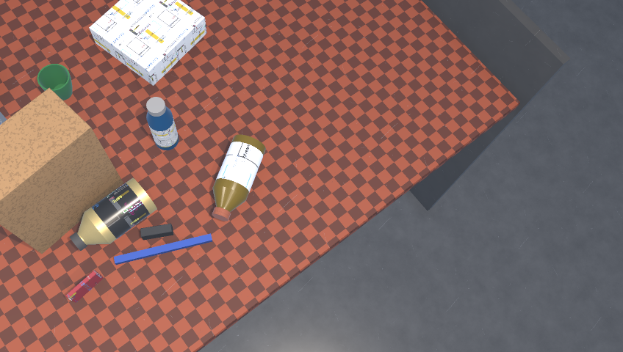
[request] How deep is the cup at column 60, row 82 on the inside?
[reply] 0.052 m
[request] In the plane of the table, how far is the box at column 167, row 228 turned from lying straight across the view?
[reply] 12 degrees
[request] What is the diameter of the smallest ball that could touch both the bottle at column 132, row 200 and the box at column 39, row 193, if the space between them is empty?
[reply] 0.009 m
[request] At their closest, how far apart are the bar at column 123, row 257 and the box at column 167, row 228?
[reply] 0.016 m
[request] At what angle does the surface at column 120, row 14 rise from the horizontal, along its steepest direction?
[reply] 0 degrees
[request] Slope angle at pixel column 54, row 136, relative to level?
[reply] 0 degrees
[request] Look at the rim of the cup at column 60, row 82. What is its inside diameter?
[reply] 0.051 m
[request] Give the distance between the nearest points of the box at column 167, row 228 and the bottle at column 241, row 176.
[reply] 0.071 m
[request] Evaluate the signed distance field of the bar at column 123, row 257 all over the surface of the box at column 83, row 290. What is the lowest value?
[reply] 0.029 m
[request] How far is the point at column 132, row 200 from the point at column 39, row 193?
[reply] 0.158 m
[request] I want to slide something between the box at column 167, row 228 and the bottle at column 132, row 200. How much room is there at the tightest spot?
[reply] 0.009 m
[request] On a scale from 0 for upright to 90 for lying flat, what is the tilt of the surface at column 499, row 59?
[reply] 0 degrees
